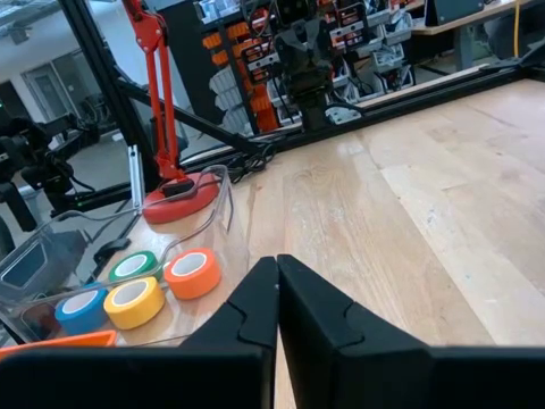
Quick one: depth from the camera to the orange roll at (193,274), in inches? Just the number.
15.7

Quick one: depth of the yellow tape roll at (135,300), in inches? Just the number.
15.3

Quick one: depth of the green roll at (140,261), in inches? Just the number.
18.5

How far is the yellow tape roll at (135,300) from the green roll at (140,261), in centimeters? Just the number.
8.7

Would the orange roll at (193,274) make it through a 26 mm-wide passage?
No

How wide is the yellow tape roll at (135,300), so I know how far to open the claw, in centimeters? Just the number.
6.0

